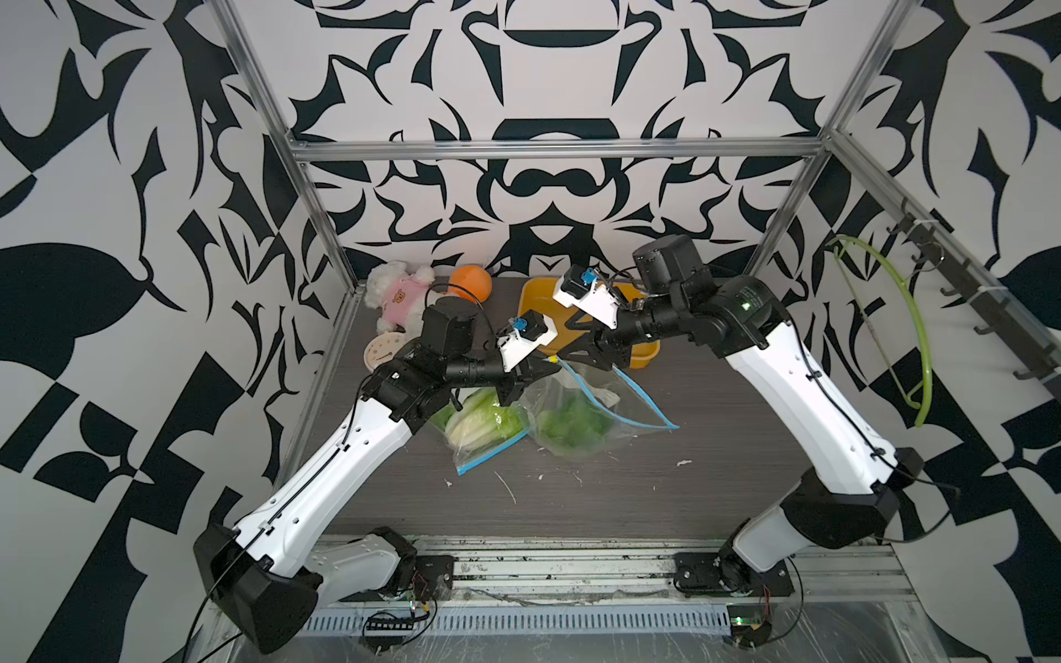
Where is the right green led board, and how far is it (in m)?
(747, 622), 0.713 m
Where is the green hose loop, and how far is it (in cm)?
(925, 388), 67.5 cm
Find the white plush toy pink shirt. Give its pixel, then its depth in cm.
(392, 288), 108.8 cm
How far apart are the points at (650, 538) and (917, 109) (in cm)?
91.3
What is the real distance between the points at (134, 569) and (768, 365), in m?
0.868
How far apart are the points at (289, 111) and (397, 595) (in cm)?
96.6
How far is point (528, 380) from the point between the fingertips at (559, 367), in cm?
9.5
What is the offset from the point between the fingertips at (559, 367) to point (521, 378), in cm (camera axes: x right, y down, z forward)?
-5.7, 0.7, -8.5
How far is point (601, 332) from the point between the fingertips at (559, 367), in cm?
12.9
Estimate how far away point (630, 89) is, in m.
0.873
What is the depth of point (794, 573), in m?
0.719
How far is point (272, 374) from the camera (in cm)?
90.3
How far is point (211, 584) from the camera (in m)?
0.393
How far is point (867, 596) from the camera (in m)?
0.741
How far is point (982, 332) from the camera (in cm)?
58.6
